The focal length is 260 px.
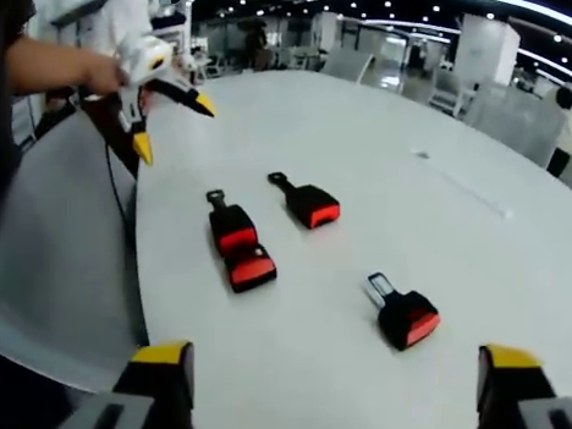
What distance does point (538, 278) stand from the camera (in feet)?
0.814

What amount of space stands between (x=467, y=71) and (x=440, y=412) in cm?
455.7

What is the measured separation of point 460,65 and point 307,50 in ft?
9.611

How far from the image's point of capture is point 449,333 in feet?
0.692

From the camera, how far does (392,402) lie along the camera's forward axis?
0.164 metres

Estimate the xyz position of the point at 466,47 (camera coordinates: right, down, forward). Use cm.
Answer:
(270.3, -280.2, 272.9)

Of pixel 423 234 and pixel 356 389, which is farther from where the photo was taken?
pixel 423 234

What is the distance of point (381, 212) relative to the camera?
14.75 inches

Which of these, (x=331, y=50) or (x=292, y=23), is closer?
(x=331, y=50)

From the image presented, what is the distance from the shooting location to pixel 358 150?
1.812ft

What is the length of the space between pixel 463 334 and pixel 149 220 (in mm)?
449

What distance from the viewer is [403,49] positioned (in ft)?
12.719

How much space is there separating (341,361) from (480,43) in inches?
179.77

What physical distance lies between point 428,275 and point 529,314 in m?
0.168

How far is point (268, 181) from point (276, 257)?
176 mm

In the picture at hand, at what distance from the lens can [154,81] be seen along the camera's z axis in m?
0.332

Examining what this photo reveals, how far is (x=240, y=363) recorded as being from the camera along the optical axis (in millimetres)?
203

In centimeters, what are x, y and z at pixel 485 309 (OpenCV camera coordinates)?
(23.6, 11.2, 22.6)

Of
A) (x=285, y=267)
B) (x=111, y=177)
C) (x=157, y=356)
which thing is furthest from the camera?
(x=111, y=177)

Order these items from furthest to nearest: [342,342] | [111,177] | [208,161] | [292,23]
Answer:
[292,23] > [208,161] > [111,177] > [342,342]

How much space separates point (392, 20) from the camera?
414.6cm

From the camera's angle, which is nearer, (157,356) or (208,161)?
(157,356)

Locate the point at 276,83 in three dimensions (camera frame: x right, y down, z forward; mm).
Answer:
(-70, -711, 1285)
